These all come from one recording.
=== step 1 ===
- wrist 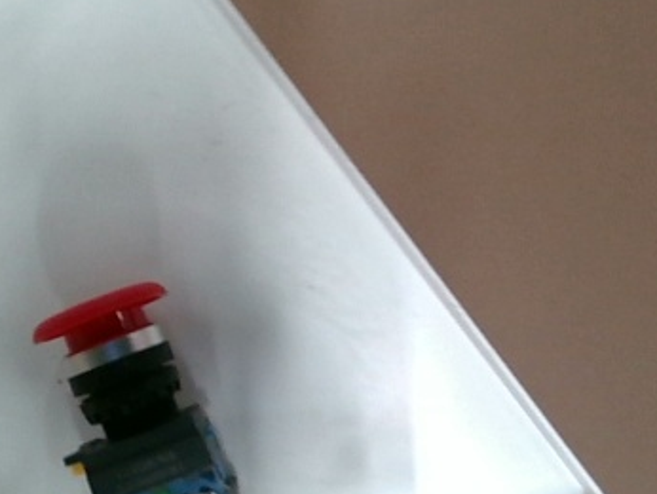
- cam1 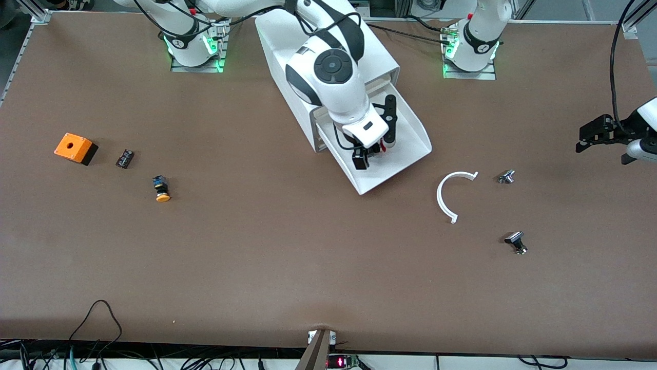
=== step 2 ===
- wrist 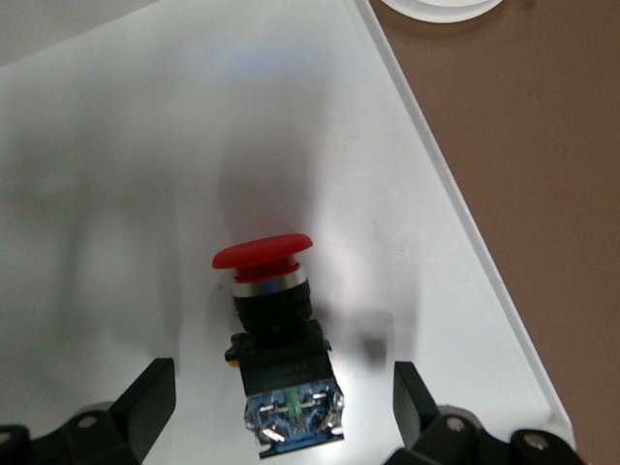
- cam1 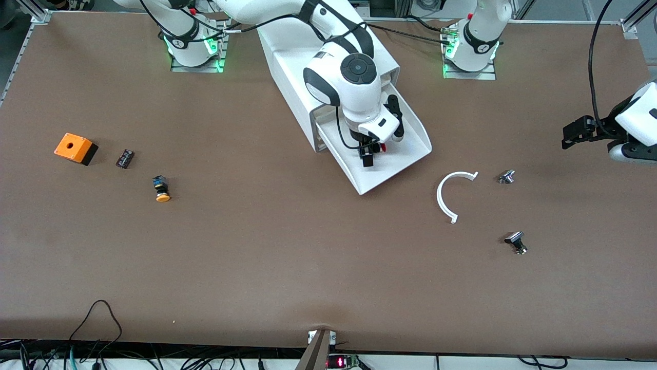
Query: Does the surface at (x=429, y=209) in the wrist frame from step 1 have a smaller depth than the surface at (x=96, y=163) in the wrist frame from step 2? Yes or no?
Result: No
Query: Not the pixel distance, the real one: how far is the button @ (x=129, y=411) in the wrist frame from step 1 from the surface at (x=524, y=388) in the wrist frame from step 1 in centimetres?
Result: 23.4 centimeters
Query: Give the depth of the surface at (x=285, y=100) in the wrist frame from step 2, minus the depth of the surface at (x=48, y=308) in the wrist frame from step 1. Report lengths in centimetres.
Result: -5.8 centimeters
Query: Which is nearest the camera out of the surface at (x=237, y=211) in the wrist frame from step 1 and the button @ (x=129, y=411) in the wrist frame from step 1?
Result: The button @ (x=129, y=411) in the wrist frame from step 1
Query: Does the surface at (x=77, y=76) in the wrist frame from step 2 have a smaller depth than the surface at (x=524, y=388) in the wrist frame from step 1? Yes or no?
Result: Yes
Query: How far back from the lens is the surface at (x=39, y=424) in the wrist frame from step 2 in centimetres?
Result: 15.6 centimeters
